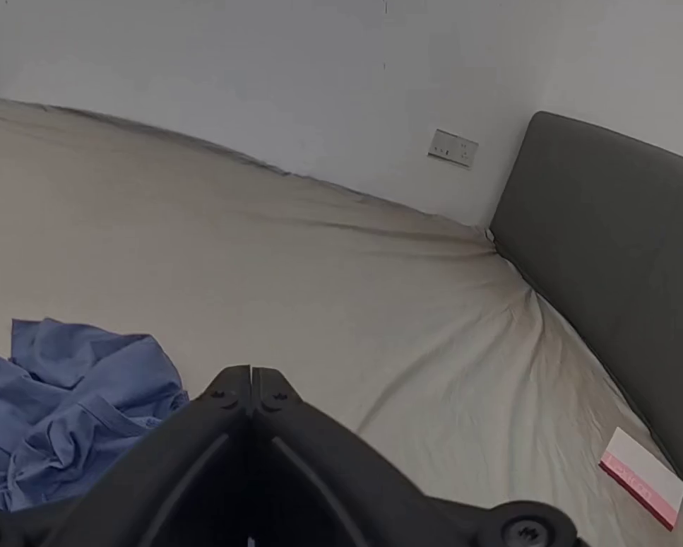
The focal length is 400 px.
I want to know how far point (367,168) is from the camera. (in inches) 54.5 in
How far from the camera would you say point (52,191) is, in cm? 65.9 cm
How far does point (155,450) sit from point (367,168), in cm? 137.8 cm
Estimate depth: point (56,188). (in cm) 67.6 cm
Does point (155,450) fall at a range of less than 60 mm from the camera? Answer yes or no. no
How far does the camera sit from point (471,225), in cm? 154.2 cm
